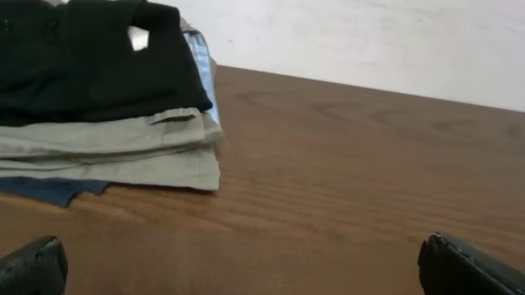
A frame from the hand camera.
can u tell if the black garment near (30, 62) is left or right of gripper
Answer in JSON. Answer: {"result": "left"}
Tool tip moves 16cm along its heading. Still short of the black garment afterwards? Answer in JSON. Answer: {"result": true}
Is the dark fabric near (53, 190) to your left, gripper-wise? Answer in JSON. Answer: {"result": true}
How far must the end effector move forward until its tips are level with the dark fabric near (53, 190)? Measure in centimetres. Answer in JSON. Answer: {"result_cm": 18.7}
